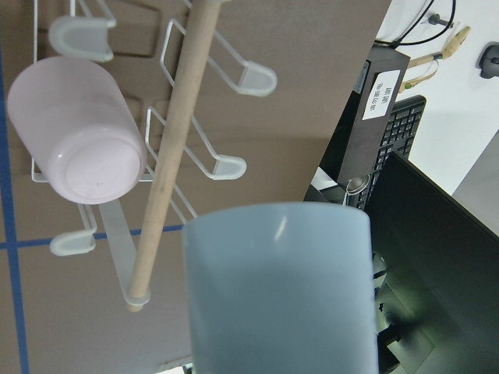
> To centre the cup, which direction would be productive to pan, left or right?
left
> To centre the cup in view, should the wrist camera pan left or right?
left
